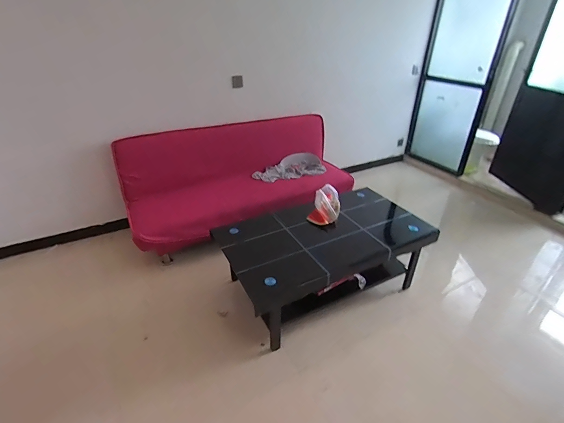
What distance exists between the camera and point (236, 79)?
2671 mm

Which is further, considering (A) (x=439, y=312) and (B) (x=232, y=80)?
(B) (x=232, y=80)

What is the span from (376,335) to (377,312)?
135 millimetres

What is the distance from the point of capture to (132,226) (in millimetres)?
2082

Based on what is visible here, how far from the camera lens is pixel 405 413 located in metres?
1.65

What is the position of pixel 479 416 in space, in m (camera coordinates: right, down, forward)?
(1.002, 1.036, 1.576)

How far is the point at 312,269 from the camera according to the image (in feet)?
5.71

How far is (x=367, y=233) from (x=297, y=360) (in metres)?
0.83

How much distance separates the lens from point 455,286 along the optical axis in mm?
2283

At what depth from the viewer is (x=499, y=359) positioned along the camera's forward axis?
1815mm

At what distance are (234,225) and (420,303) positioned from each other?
1299 millimetres

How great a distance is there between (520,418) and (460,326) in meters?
0.54

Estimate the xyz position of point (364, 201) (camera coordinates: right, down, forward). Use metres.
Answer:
(0.607, -0.077, 2.288)

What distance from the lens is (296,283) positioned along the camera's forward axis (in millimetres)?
1712

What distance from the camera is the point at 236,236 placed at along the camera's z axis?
1.82 metres

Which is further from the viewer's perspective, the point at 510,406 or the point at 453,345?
the point at 453,345

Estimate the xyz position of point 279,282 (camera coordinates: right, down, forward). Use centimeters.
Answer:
(-1.2, 38.7, 170.1)

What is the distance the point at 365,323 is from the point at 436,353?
445mm

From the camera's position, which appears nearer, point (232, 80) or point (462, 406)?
point (462, 406)

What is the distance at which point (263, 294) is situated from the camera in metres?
1.65

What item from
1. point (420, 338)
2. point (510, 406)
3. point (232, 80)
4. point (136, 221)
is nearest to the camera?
point (510, 406)

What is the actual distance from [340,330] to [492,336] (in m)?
0.99

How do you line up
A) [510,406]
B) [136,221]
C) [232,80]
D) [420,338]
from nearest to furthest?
[510,406], [420,338], [136,221], [232,80]
